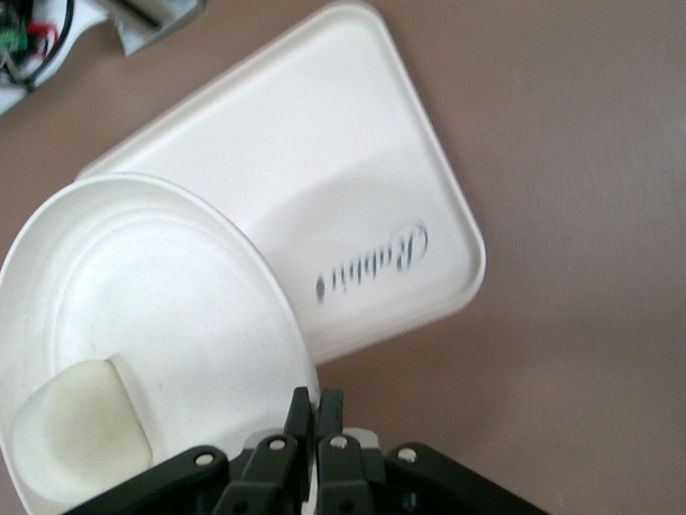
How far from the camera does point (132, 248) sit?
174mm

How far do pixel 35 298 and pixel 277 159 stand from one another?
0.549 ft

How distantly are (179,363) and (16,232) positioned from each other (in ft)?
1.06

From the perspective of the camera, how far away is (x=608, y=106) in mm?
235

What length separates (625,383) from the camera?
0.744ft

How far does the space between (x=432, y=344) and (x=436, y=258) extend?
0.05 metres

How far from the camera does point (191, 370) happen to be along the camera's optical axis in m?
0.17

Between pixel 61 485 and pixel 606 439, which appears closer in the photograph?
pixel 61 485

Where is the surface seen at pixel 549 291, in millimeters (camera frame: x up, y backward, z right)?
(-19, -241, 119)

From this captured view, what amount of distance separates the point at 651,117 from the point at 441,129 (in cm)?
11.5

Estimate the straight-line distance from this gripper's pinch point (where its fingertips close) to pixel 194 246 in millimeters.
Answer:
81

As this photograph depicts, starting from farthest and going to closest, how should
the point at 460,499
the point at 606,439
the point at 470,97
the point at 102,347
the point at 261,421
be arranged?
the point at 470,97
the point at 606,439
the point at 102,347
the point at 261,421
the point at 460,499

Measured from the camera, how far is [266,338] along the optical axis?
159mm

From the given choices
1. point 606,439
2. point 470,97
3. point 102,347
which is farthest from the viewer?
point 470,97

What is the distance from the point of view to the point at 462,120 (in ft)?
0.85

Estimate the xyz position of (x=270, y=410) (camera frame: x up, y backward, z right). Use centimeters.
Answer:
(-5.9, -16.1, -2.9)

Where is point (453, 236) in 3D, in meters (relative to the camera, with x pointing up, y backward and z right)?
(0.014, -0.256, 0.067)

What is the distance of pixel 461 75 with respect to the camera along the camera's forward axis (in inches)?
10.30

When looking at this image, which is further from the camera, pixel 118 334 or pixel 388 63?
pixel 388 63

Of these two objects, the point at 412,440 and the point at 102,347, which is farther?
the point at 412,440

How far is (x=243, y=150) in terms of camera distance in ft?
0.99

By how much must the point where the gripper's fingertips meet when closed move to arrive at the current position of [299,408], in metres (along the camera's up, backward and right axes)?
(0.009, 0.022, -0.005)

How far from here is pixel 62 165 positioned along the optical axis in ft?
1.21

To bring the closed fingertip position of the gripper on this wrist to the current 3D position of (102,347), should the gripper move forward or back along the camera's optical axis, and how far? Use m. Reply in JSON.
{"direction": "forward", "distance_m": 0.023}

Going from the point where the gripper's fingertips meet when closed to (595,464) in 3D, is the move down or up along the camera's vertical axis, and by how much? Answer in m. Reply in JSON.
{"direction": "down", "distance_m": 0.055}

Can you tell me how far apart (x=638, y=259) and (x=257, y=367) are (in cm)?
21.1

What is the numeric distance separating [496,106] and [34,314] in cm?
27.2
